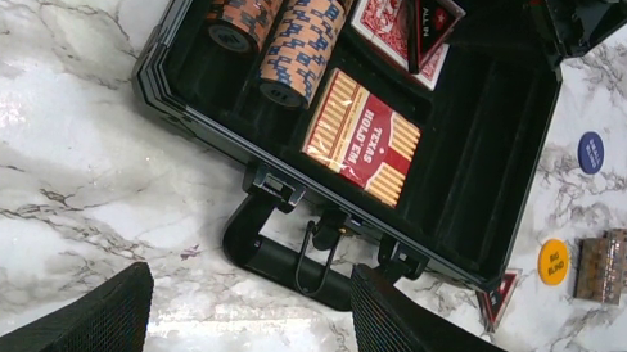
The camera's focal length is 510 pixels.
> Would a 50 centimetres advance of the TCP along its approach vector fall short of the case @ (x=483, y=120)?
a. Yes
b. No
b
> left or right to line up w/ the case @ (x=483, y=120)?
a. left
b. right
b
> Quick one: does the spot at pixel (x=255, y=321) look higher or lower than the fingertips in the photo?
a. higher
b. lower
b
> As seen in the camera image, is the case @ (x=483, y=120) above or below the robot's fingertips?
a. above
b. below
a
